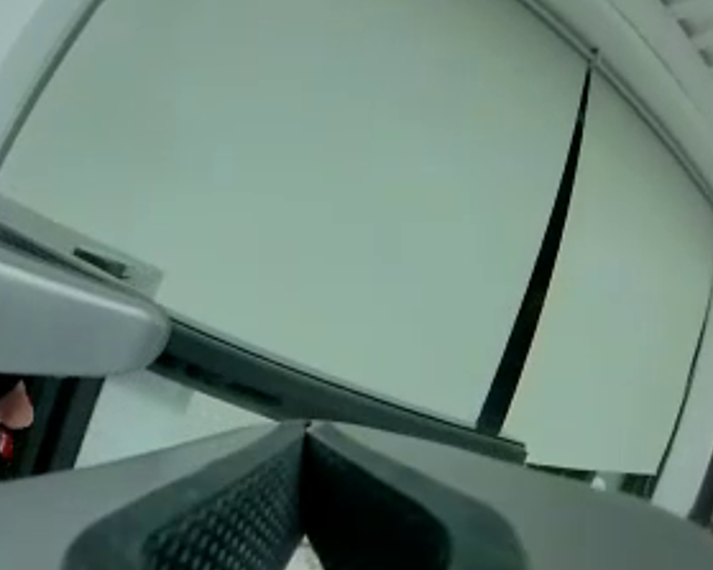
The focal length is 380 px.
From this vantage point, how far off is point (x=399, y=3)? Tell me briefly.
1.10 m.
Estimate depth: point (x=622, y=116). Tell me briefly.
Its depth is about 1.61 m.
Of point (x=305, y=144) and point (x=583, y=261), which one is farther from the camera? Tell me briefly.
It would be point (x=583, y=261).
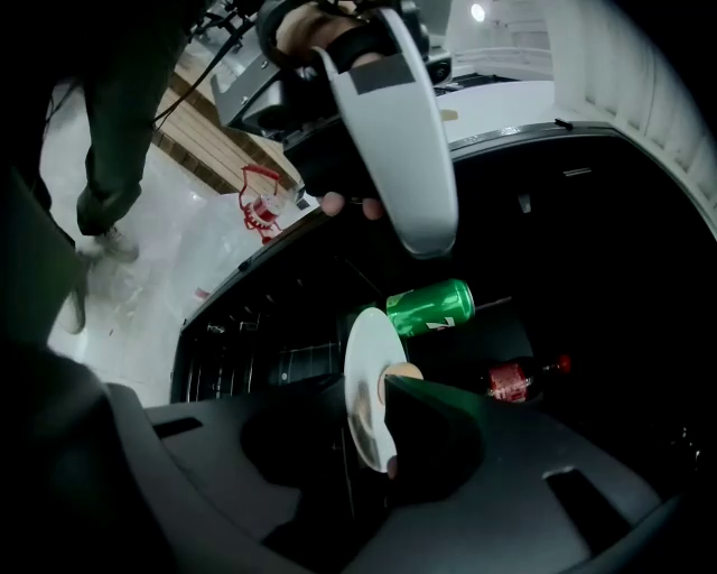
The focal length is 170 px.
From this vantage point, how far off is the green can at (x=431, y=307)? Tell me briefly.
0.20 m.
Estimate depth: point (x=252, y=183). Tell me briefly.
Its depth is about 0.87 m.
Of point (x=288, y=195) and point (x=259, y=227), which one is farther from the camera? Tell me briefly.
It would be point (x=288, y=195).
